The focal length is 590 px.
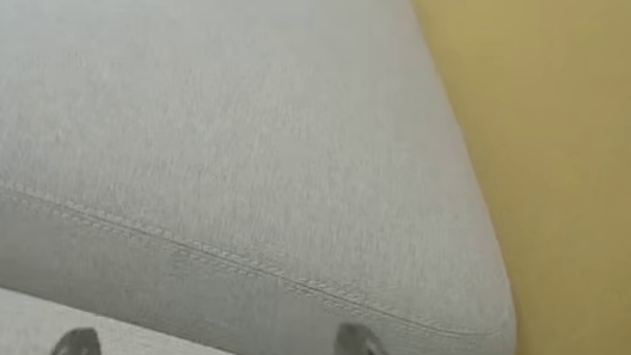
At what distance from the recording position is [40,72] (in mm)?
419

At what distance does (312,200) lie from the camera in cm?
42.6

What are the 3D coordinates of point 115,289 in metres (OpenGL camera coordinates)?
(-0.126, -0.069, -0.355)

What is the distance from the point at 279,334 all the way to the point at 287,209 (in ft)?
0.282

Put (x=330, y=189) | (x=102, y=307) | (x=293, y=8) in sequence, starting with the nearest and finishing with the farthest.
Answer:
(x=102, y=307) < (x=330, y=189) < (x=293, y=8)

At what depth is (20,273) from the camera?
1.126ft

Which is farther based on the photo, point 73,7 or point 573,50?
point 573,50

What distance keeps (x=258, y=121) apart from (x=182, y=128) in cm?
6.8

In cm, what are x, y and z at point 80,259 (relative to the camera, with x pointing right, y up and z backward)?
(-14.7, -4.9, -35.1)

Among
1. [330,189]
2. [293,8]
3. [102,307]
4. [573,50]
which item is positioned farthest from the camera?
[293,8]

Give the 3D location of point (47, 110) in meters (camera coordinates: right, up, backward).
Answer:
(-0.180, 0.047, -0.389)

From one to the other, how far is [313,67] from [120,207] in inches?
11.53

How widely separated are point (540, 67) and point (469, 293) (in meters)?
0.340

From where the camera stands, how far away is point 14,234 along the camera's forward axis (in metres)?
0.344

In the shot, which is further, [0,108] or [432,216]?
[432,216]

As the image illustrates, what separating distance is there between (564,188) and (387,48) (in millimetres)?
300

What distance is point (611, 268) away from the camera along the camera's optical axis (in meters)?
0.470

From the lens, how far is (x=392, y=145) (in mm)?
544

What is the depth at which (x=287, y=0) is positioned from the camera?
760 millimetres

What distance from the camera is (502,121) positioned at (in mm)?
712

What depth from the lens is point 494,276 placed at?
47.2 centimetres

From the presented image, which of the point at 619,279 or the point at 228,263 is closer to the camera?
the point at 228,263

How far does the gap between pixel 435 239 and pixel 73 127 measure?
0.273 metres
